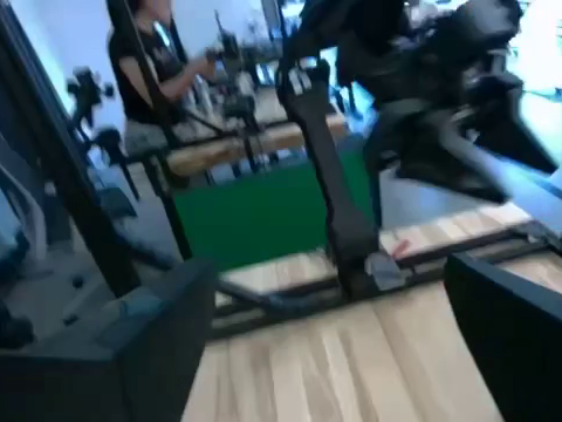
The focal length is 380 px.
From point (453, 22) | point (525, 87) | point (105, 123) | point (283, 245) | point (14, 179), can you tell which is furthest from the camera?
point (14, 179)

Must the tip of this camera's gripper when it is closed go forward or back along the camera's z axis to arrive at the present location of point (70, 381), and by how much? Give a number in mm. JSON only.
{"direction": "back", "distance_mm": 58}

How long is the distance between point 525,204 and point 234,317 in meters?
2.120

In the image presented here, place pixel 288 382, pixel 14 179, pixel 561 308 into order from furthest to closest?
pixel 14 179 → pixel 288 382 → pixel 561 308

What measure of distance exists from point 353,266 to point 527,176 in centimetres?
236.0

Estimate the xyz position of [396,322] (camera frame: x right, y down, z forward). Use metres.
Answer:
(0.189, 0.183, 0.615)

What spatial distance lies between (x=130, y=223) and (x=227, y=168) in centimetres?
84.0

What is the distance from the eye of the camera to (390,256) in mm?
730

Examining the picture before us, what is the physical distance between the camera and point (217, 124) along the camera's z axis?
5.782ft

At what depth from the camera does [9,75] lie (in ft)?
1.442

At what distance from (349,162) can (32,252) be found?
2.485m

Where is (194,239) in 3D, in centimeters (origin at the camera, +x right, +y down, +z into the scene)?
(-37.6, 12.6, 171.7)

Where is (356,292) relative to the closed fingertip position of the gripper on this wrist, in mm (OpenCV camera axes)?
(115, 124, 552)

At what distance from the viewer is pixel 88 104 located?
230.1cm

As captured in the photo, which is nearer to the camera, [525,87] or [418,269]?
[525,87]

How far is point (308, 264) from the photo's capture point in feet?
2.625

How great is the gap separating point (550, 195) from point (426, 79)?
2401 millimetres

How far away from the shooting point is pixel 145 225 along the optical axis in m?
2.504

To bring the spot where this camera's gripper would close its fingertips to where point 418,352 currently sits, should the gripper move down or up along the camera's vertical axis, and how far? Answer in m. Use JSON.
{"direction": "down", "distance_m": 0.192}

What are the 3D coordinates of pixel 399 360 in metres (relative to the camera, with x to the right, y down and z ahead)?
(0.176, 0.220, 0.553)

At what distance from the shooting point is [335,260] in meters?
0.636

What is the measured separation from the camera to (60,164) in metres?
0.503

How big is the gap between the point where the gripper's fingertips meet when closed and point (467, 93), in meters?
0.261

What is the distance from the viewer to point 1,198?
273.9 cm

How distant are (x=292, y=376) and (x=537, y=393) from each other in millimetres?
550

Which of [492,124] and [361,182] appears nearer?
[492,124]

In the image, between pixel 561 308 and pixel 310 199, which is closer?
pixel 561 308
